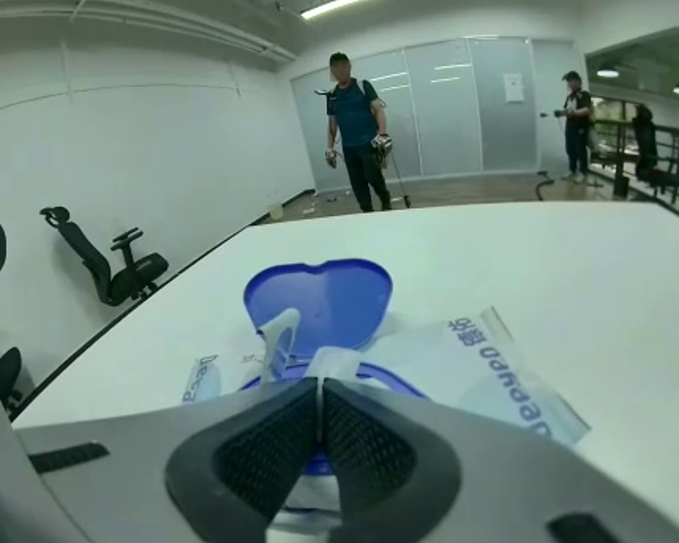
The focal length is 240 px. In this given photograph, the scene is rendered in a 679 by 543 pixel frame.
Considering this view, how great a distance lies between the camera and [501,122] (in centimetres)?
320.6

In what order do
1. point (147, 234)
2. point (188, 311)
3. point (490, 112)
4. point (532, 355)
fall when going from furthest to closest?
point (490, 112) → point (147, 234) → point (188, 311) → point (532, 355)

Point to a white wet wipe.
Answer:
(333, 363)

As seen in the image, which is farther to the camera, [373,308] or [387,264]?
[387,264]

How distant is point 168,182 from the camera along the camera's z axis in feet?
7.063

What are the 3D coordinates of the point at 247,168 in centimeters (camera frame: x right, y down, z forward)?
(-137.9, -156.5, 325.5)

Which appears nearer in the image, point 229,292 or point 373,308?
point 373,308

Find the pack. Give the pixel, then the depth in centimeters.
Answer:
(515,389), 9.5 centimeters

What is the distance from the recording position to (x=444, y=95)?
3291 mm

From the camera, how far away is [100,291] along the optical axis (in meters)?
1.270

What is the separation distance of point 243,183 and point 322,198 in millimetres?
1533

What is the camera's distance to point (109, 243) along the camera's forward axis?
1.625 metres

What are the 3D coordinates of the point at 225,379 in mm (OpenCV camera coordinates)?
(-71, 69, 134)

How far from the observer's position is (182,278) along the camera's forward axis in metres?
0.343

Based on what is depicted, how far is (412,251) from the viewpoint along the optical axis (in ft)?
0.945

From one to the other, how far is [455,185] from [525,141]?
1642mm

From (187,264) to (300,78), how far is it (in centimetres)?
397.5

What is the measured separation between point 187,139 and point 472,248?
10.616ft

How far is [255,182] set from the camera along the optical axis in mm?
3420
